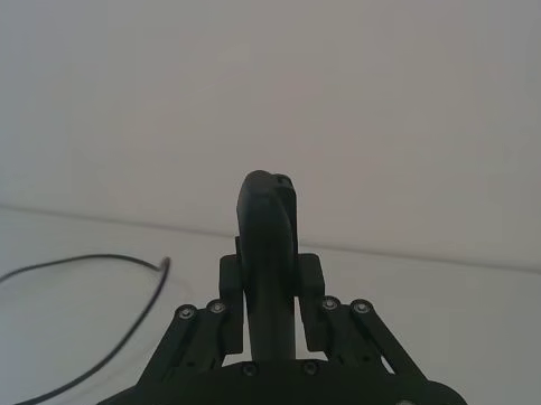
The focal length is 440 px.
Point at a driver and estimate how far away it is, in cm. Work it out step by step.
Pixel: (264, 234)
Edges: (240, 266), (298, 264)
Apparent size = √((298 − 240)² + (266 − 264)²) = 58 px
True size ≈ 2.1 cm
Distance = focal length × true size ÷ apparent size = 440 × 2.1 ÷ 58 = 15.9 cm
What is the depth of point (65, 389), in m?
0.38
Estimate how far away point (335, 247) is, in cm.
53.4
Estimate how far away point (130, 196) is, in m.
0.67
